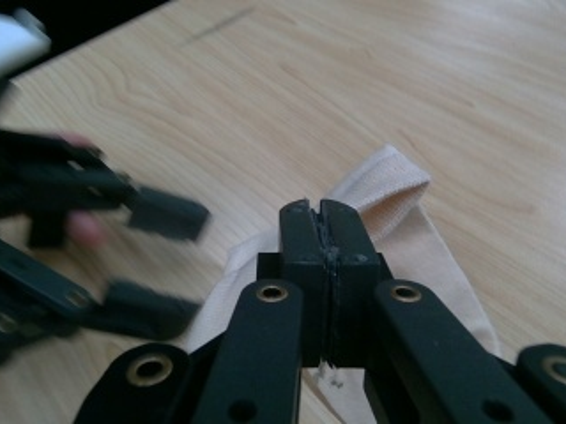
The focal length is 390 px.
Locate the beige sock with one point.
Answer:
(382,188)

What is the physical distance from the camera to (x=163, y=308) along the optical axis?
146 mm

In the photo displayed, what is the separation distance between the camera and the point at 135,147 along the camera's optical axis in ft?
0.895

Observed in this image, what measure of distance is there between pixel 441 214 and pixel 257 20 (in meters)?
0.254

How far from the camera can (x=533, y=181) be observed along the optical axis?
23.8cm

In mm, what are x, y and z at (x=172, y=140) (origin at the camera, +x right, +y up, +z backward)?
(-79, 51, -275)

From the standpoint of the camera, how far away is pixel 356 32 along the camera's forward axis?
340 mm

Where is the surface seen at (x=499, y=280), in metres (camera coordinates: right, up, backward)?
(0.115, -0.036, -0.202)

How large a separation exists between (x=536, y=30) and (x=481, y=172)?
18.2 cm

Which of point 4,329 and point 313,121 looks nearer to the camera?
point 4,329

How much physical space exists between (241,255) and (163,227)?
45mm

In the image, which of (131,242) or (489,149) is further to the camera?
(489,149)

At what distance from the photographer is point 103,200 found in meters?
0.185

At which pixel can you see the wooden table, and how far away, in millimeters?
[483, 106], 278 millimeters

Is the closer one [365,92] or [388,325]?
[388,325]

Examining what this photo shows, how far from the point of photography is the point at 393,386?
0.066m

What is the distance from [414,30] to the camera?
33.8 cm

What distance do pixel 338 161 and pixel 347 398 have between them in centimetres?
14.4

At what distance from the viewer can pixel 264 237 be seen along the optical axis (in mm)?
223
